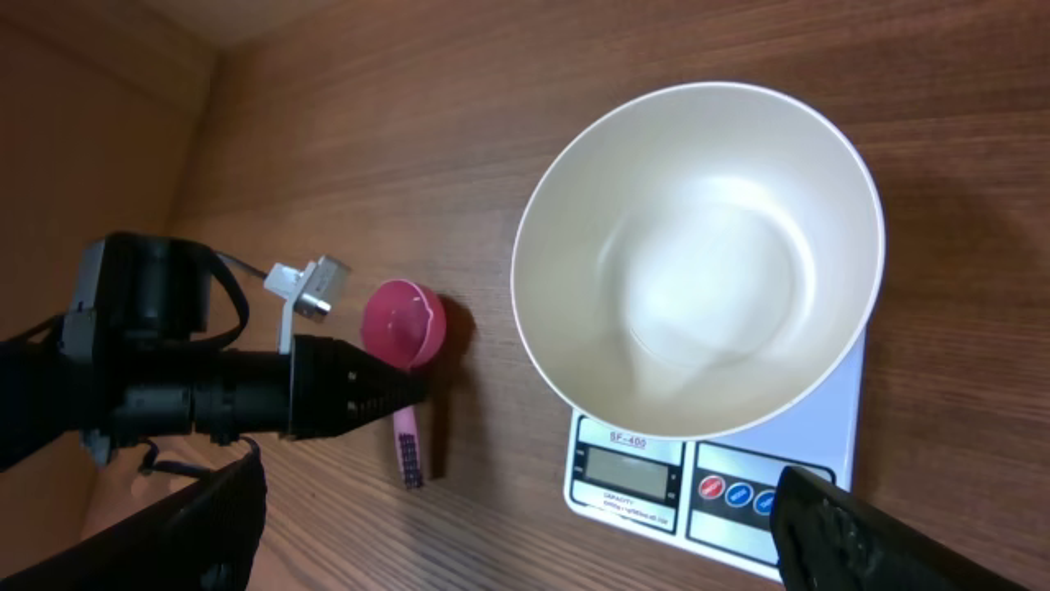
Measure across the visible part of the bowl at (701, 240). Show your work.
Actual span ≈ 16.2 cm
Edge pixels: (697, 84), (697, 437)
Span in pixels = 437 - 84 = 353 px
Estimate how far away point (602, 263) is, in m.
0.319
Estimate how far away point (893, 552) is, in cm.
6.5
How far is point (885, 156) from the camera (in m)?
0.293
